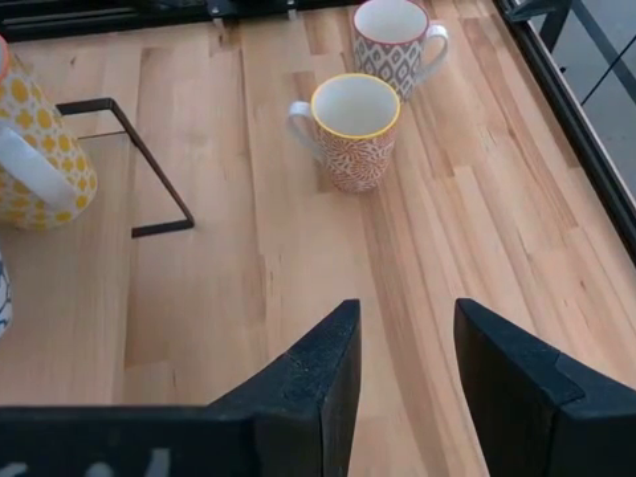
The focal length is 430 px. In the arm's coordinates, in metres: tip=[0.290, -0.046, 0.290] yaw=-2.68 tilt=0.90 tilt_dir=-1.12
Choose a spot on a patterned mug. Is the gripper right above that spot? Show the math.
Patterned mug: pixel (28, 167)
Where the gripper would land: (380, 447)
Gap right in the image: about -0.183 m
Gap up in the image: about 0.101 m
Image right, in the arm's axes = (cos(yaw), sin(yaw)) = (cos(-2.68), sin(-2.68)) = (-0.895, -0.445)
Image up, in the arm's axes = (-sin(yaw), cos(yaw)) = (0.445, -0.895)
Move = gap right * image right + gap up * image up = -0.183 * (-0.895, -0.445) + 0.101 * (0.445, -0.895) = (0.209, -0.009) m
New position = tip + move = (0.290, -0.046) + (0.209, -0.009) = (0.499, -0.055) m
Length of the move = sqrt(0.209^2 + (-0.009)^2) = 0.209 m
Lined up (within 0.02 m)? 0.209 >= 0.02, so no
